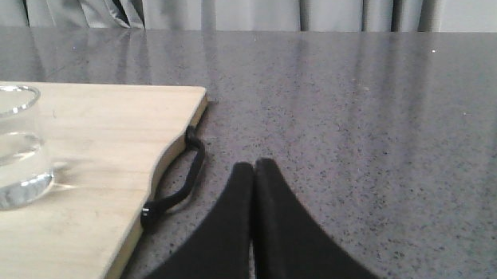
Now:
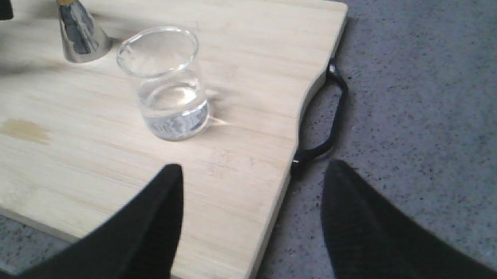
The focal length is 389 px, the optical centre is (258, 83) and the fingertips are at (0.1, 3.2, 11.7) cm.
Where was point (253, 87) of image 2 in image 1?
[107, 154]
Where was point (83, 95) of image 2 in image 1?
out of view
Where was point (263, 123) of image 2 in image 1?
[114, 181]
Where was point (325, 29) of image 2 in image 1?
[184, 105]
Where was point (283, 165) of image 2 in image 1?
[131, 212]
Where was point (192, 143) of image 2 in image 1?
[29, 209]
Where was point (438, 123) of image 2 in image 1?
[286, 167]
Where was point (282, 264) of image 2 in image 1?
out of view
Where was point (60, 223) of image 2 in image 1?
out of view
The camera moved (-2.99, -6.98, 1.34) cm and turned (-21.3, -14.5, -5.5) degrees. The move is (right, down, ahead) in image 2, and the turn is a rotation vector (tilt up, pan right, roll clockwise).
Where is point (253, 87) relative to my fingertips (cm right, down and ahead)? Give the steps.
Match in image 1: (107, 154)
Lens distortion: small
Without the rotation = (107, 154) rotated by (21.3, 14.5, 5.5) degrees = (213, -2)
Disparity in y = -2 - 87 = -89 px
Pixels from centre = -2 - 83 = -85 px
Depth = (focal length × move down - pixels from centre × move ahead) / disparity = (389 × (-6.98) - (-85) × 1.34) / (-89) = (-2715.22 - (-113.9)) / (-89) = -2601.32 / (-89) = 29.2 cm
Right of the camera = (x - centre x) × depth / focal length = (253 - 258) × 29.2 / 389 = -0.4 cm
Down from the camera = (y - centre y) × depth / focal length = (87 - 83) × 29.2 / 389 = 0.3 cm
From the fingertips = (right, down, depth) - fingertips = (-0.4, 0.3, 29.2) - (0.1, 3.2, 11.7) = (-0.5, -2.9, 17.5) cm
Between the fingers? no
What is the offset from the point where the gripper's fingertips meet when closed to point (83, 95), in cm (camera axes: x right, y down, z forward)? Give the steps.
Match in image 1: out of view, so can't triangulate
Depth by eye ≈ 30.0 cm
Right of the camera ≈ -13.3 cm
Down from the camera ≈ 0.9 cm
From the fingertips = (right, down, depth) - fingertips = (-13.3, 0.9, 30.0) - (0.1, 3.2, 11.7) = (-13.4, -2.3, 18.3) cm
Between the fingers? no
